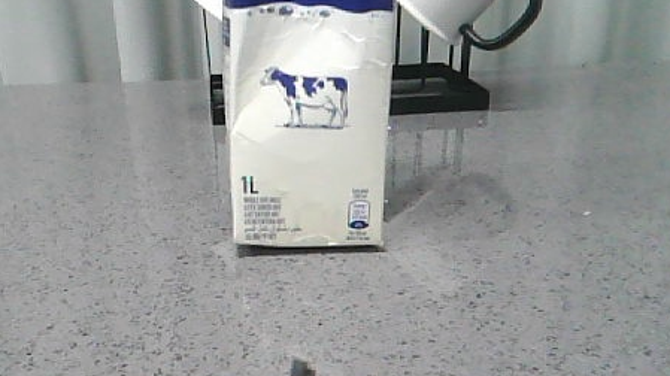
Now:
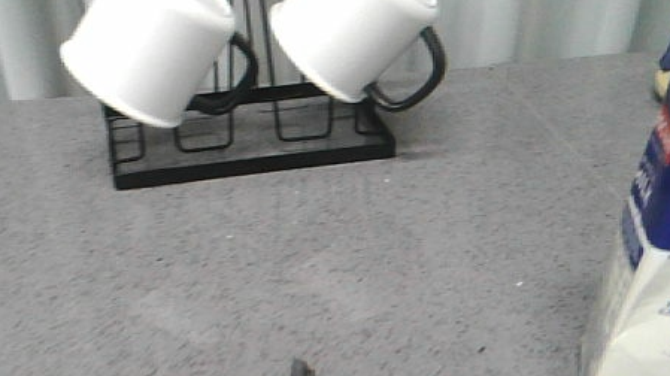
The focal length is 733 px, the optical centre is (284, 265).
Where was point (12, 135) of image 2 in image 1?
[123, 97]
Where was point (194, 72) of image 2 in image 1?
out of view
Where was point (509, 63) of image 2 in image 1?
[601, 62]
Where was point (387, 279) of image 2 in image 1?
[485, 172]
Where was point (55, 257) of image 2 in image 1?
[158, 157]
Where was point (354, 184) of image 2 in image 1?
[448, 123]
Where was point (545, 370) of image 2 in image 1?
[661, 224]
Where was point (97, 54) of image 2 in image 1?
out of view
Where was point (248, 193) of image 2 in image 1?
hidden
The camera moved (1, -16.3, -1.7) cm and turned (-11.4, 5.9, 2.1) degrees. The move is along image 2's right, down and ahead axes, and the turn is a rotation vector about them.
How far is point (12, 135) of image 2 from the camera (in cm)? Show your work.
Same point in image 1: (123, 97)
Lens distortion: small
With the camera's turn undone = (123, 97) rotated by (11.4, -5.9, -2.1) degrees = (17, -66)
Shift in y = -66 − 135 = -201 px
Pixels from centre = -66 − 265 = -331 px
Depth = (focal length × move down − pixels from centre × move ahead) / shift = (733 × (-16.3) − (-331) × (-1.7)) / (-201) = (-11947.9 − 562.7) / (-201) = -12510.6 / (-201) = 62.2 cm
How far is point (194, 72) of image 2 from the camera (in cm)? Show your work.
Same point in image 1: out of view, so can't triangulate
Depth by eye ≈ 49.6 cm
